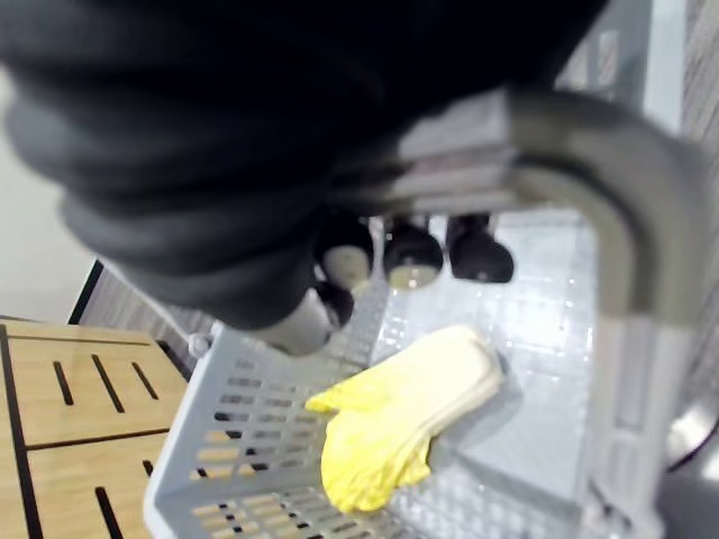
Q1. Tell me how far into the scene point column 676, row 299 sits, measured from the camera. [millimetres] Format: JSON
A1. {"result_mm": 60}

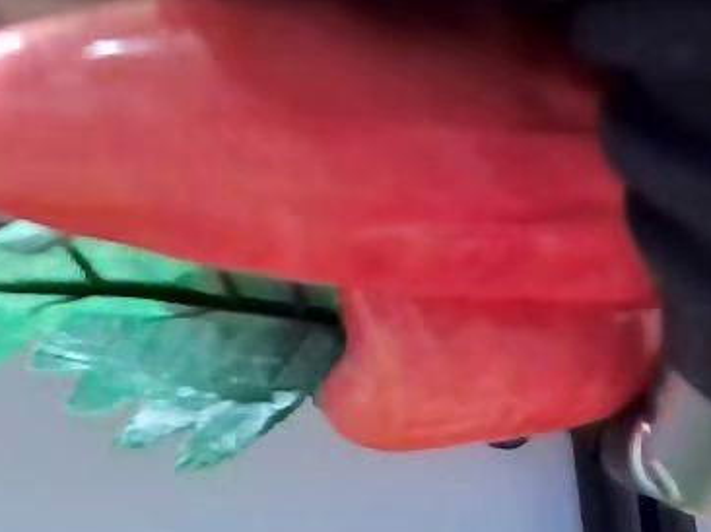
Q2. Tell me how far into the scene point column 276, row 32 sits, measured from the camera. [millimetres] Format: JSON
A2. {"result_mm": 85}

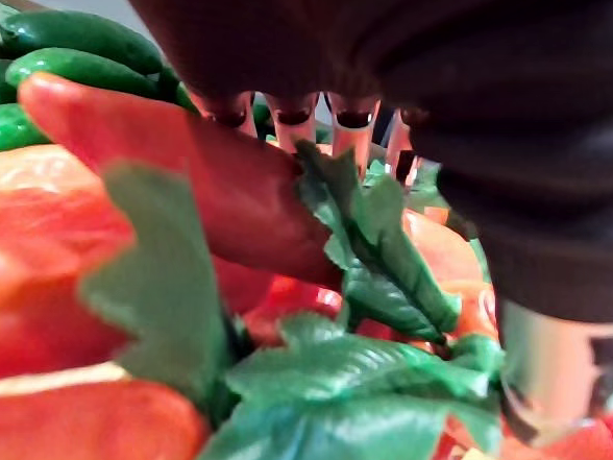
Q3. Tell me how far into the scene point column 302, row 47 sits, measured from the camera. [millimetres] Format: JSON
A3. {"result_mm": 72}

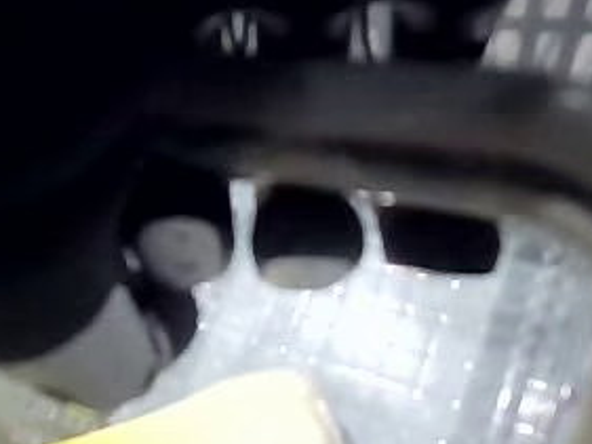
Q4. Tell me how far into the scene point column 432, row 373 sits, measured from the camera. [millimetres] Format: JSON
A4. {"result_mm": 355}

